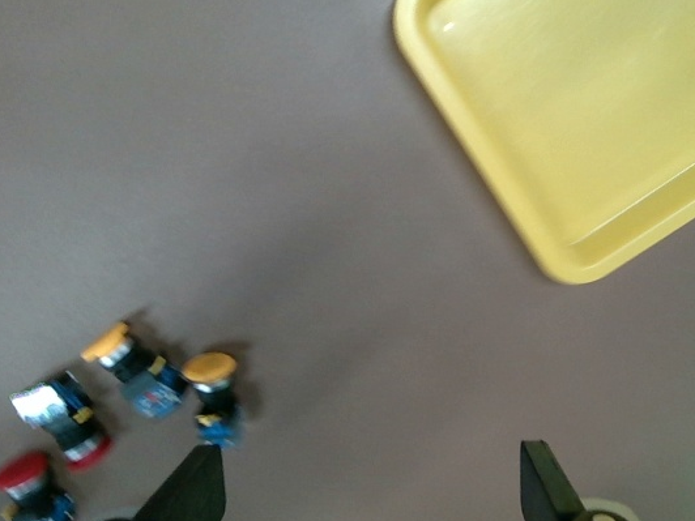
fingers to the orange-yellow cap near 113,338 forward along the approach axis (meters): 0.23
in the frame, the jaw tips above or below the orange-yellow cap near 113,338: below
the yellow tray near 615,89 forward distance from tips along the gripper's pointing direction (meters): 0.24
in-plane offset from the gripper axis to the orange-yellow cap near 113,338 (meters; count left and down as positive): [0.22, 0.02]
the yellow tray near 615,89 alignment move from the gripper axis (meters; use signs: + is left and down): [-0.17, -0.17]
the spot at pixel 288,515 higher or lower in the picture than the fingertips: lower
